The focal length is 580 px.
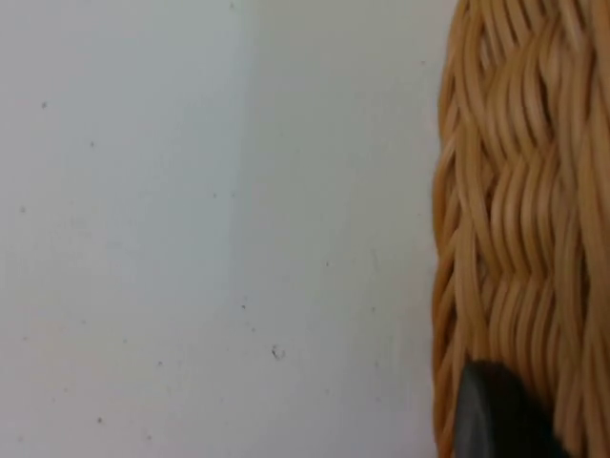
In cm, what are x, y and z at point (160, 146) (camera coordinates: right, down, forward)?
(-2.8, -1.8, 11.2)

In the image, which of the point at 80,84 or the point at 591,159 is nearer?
the point at 591,159

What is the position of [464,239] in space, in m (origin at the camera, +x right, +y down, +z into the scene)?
(0.029, 0.000, 0.109)

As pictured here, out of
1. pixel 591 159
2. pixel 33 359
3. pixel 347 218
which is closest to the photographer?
pixel 591 159

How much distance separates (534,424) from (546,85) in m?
0.052

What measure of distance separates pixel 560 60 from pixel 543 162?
16 millimetres

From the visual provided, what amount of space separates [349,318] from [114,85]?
0.066m

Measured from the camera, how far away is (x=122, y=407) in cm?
11.1

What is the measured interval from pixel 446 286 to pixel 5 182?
83 millimetres

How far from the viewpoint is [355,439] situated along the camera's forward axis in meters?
0.130

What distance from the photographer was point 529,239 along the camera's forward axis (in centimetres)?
9.4

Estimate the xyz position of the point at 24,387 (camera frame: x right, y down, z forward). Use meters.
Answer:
(-0.050, 0.026, 0.103)

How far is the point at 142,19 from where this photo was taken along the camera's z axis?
4.34 inches

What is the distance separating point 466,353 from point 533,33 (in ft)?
0.189

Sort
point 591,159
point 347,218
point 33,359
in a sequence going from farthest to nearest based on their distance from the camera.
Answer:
point 347,218, point 33,359, point 591,159

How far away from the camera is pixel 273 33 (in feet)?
0.395

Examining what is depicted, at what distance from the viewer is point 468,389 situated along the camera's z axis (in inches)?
4.25

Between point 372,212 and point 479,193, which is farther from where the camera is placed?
point 372,212

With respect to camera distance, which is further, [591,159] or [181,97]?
[181,97]

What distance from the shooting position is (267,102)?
0.120 metres

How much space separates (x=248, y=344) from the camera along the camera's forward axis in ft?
0.394

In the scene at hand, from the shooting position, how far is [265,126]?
120 millimetres
